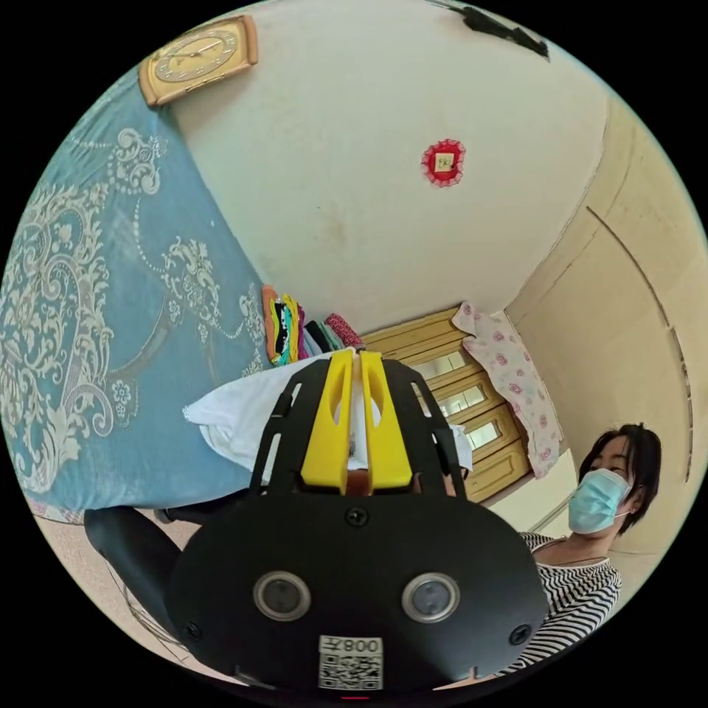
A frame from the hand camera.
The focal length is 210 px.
closer to camera: point x=503, y=357 or point x=446, y=200?
point x=446, y=200
Point x=535, y=395 is how far from the camera? Give it in m.
1.74
Is it point x=523, y=302 or point x=492, y=246 that's closer to the camera?
point x=492, y=246
